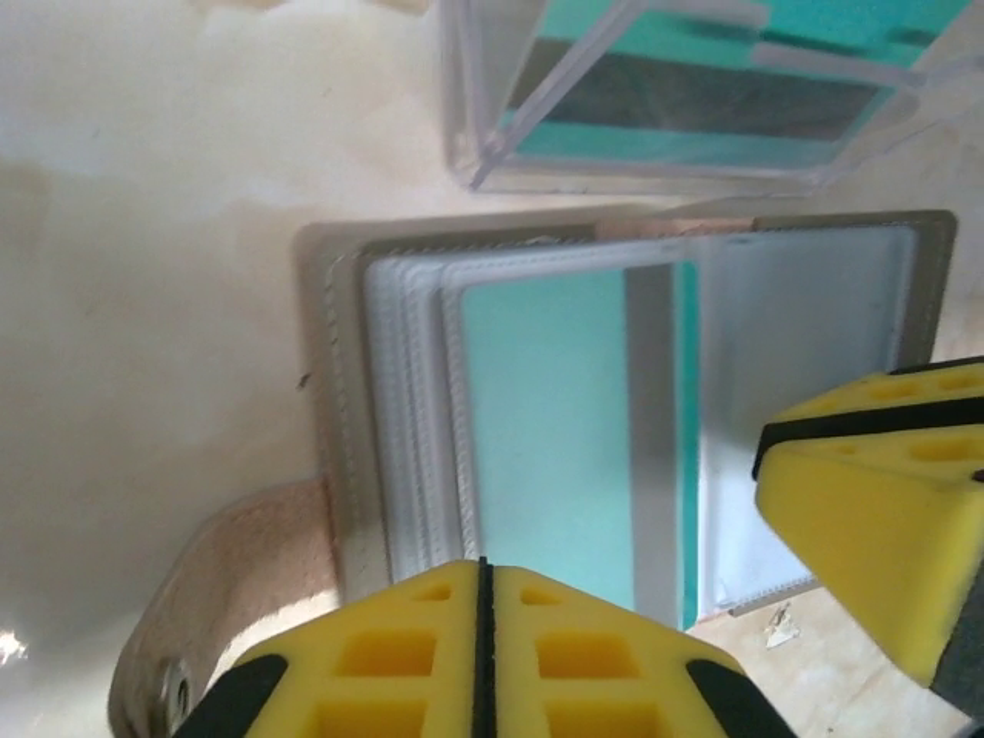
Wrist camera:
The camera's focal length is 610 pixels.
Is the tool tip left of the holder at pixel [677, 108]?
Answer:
Yes
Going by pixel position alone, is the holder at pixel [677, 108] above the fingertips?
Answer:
Yes.
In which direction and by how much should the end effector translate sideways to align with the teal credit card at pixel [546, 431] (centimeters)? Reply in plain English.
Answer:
Relative to the jaws, the side-to-side position of the teal credit card at pixel [546, 431] is 1.1 centimeters to the right.
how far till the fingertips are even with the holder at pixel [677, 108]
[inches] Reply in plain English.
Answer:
The axial distance from the jaws to the holder at pixel [677, 108] is 2.1 inches.
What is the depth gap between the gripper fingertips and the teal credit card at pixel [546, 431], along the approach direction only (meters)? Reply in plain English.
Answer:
Moving straight along its axis, the tool tip reaches the level of the teal credit card at pixel [546, 431] after 0.029 meters.
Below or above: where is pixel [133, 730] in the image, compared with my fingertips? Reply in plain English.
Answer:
Pixel [133, 730] appears below the fingertips in the image.
